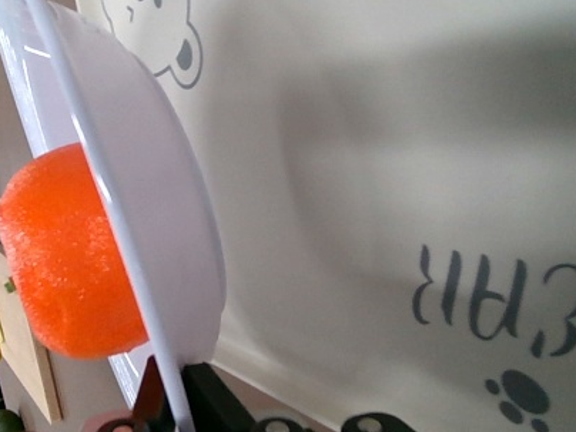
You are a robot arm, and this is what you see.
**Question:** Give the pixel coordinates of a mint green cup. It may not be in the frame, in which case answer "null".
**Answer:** null

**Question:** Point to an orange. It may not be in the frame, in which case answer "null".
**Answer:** 59,251

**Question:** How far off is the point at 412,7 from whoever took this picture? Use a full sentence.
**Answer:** The image puts the point at 412,7 at a depth of 0.176 m.

